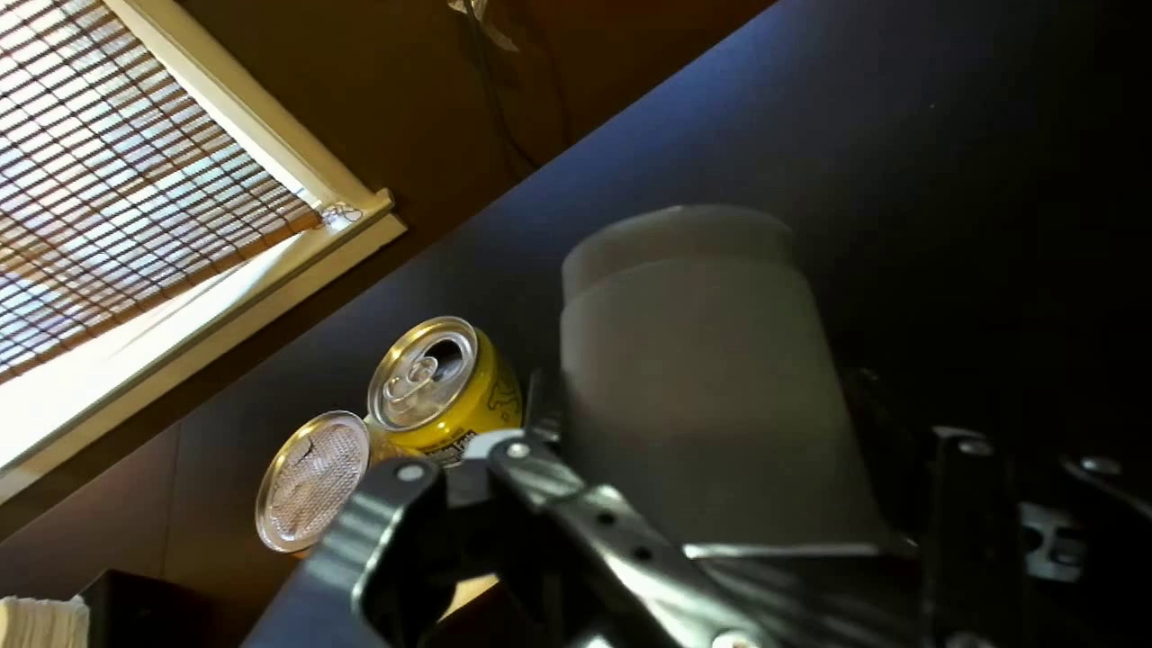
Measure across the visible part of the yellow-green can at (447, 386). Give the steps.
Actual size: about 5.4 cm
Opposite edges: (380, 426), (499, 357)
Apparent size = sqrt((499 - 380)^2 + (426 - 357)^2) = 138 px
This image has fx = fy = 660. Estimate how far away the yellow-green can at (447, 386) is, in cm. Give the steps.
Depth = focal length * actual size / apparent size = 660 * 5.4 / 138 = 25.8 cm
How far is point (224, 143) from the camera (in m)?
0.998
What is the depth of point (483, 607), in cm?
36.3
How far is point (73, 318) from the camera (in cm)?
112.3
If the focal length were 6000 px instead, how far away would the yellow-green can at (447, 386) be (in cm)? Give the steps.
Depth = focal length * actual size / apparent size = 6000 * 5.4 / 138 = 234.8 cm
